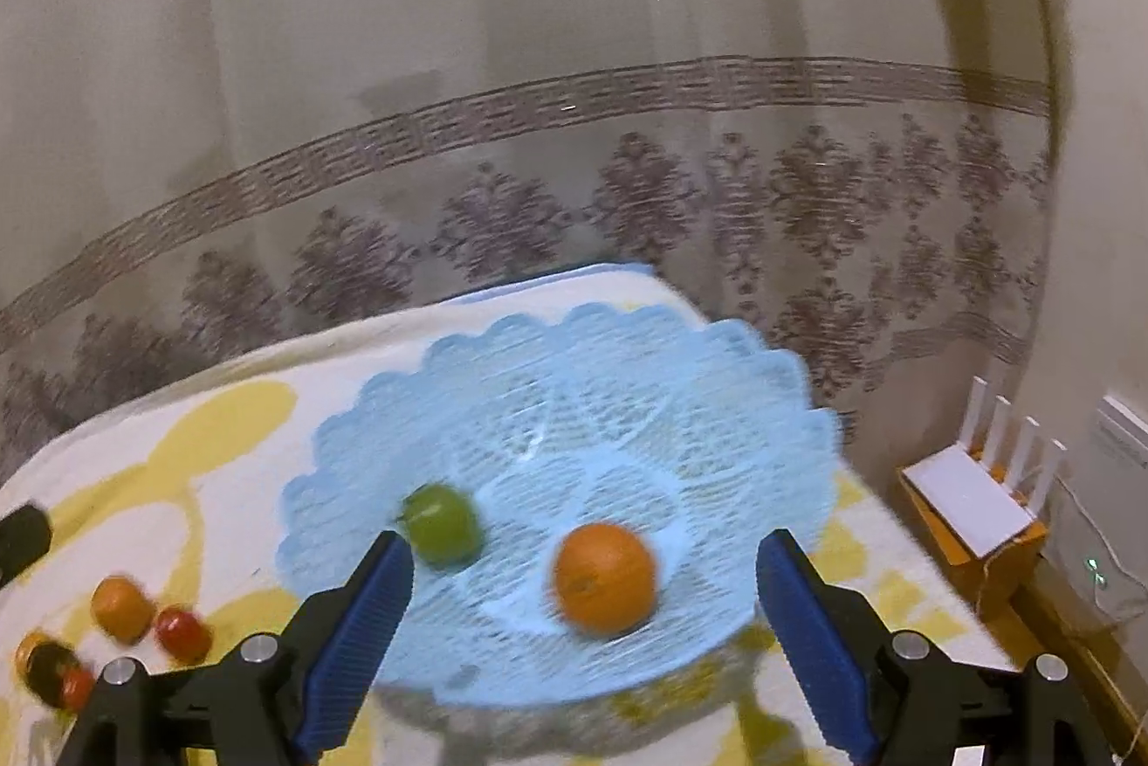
Prompt: The arm sets a ruler down so it separates the small red tomato near x=185, y=636 from the green tomato near x=437, y=514. Which side of the ruler is the small red tomato near x=185, y=636 on in the image, right or left? Return JSON.
Response: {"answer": "left"}

Prompt: When the wrist drifts right in the image from above the small red tomato near x=185, y=636, is it going toward or away from the small orange near x=602, y=573? Return JSON.
Response: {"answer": "toward"}

